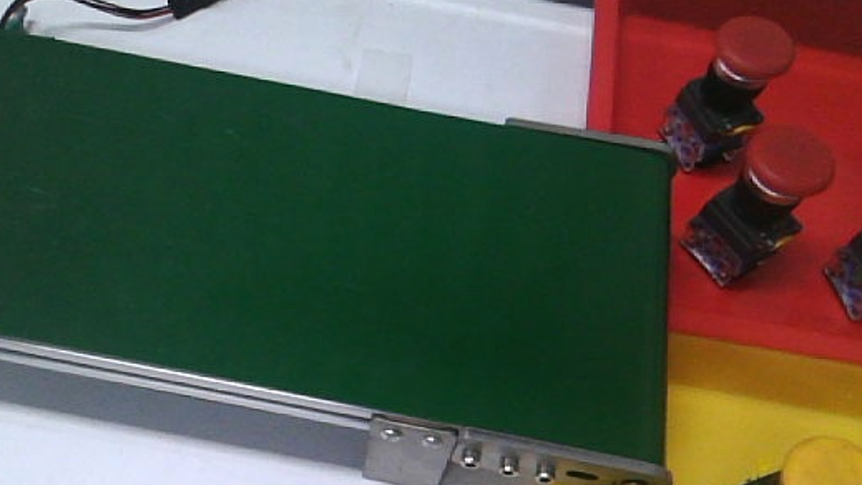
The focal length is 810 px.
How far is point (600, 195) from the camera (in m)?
0.355
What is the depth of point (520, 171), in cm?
35.9
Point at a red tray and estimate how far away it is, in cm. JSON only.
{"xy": [661, 12], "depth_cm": 49.4}
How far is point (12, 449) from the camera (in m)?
0.363
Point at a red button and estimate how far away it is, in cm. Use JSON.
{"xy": [753, 47], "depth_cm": 38.8}
